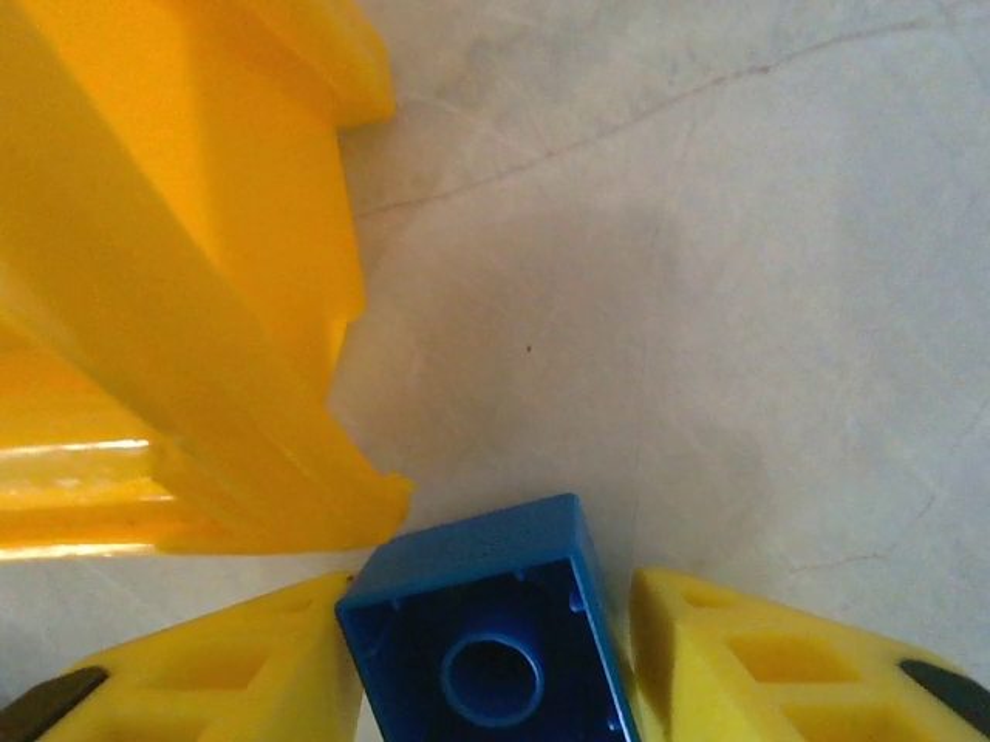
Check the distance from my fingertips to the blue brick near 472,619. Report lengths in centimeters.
1.3

